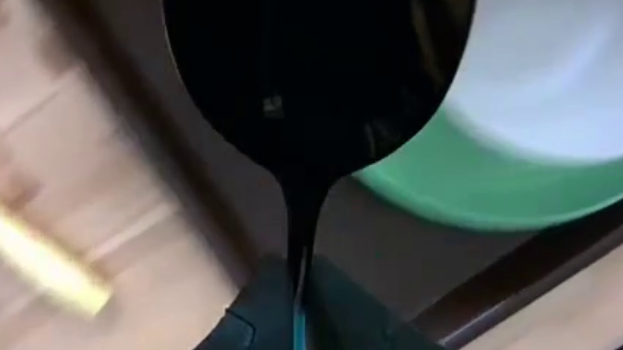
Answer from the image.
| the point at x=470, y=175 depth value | 256 millimetres |
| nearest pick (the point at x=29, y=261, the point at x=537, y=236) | the point at x=29, y=261 |
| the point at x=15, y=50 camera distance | 218 millimetres |
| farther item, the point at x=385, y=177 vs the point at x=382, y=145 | the point at x=385, y=177 |
